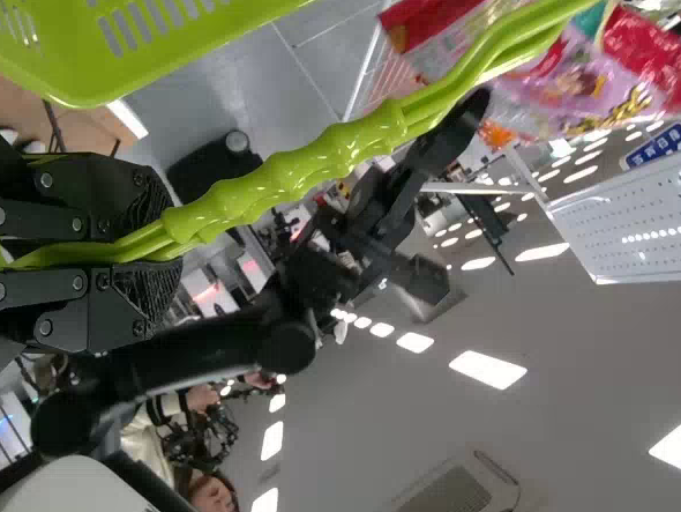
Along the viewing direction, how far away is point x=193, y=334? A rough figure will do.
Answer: Close to 52 cm.
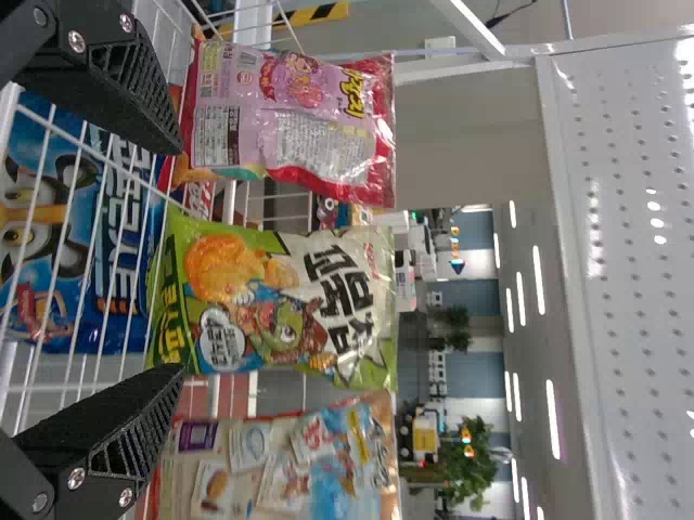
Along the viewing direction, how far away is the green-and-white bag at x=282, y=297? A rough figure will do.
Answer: Close to 36 cm.
